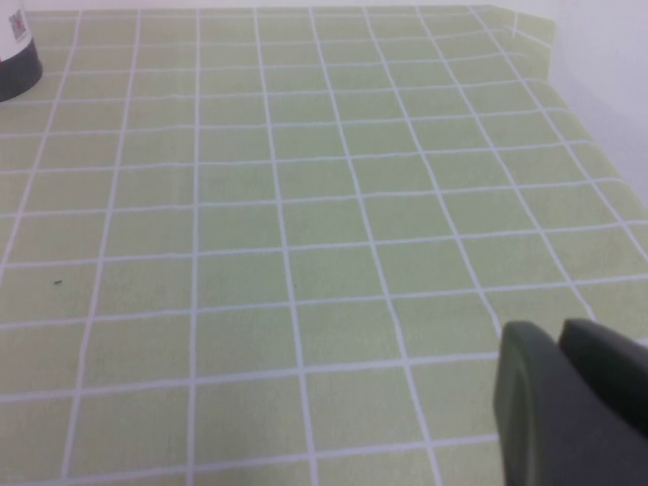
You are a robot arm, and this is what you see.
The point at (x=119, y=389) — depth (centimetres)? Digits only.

27.6

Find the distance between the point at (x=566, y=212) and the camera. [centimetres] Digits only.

37.6

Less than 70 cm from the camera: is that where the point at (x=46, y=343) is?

Yes.

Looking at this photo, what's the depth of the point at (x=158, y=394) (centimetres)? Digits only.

27.6

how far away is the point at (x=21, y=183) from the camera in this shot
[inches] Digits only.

14.7

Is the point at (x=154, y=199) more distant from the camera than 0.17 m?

Yes.

